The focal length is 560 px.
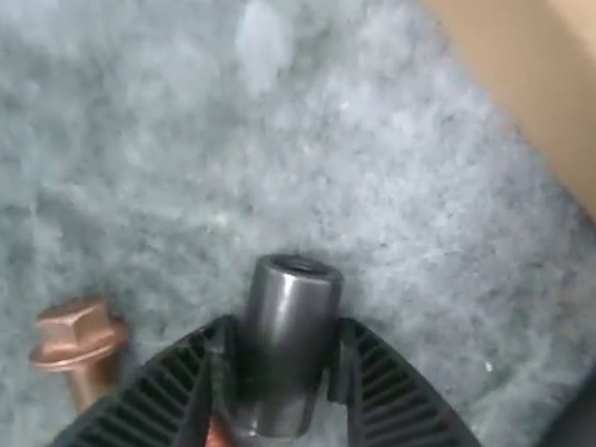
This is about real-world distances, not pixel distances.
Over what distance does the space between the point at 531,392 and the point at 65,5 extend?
0.473ft

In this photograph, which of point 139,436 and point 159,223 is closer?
point 139,436

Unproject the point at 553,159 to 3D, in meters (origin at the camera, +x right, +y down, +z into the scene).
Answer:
(0.058, -0.014, 0.131)

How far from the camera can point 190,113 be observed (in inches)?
5.20

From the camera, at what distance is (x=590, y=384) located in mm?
137

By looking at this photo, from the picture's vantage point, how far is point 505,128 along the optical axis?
135 millimetres

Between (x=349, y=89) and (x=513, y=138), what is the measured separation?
4.1 cm

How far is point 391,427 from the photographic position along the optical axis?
9.5cm

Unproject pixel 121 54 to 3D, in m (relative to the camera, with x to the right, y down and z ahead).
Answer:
(-0.041, -0.039, 0.130)

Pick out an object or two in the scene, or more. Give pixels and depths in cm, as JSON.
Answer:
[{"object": "cardboard box", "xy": [521, 46], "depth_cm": 10.8}, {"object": "copper bolt", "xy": [79, 340], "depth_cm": 12.7}, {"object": "dark sleeve", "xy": [289, 333], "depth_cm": 11.8}, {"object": "grey carpet", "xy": [123, 96], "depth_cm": 13.0}]

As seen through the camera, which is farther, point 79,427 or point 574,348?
point 574,348

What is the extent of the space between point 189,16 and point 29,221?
0.196 feet

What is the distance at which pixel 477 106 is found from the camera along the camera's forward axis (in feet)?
0.442

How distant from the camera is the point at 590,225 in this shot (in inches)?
5.42

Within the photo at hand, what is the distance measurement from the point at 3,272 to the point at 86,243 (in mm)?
21

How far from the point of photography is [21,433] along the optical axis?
0.443 ft

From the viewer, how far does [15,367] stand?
5.24 inches
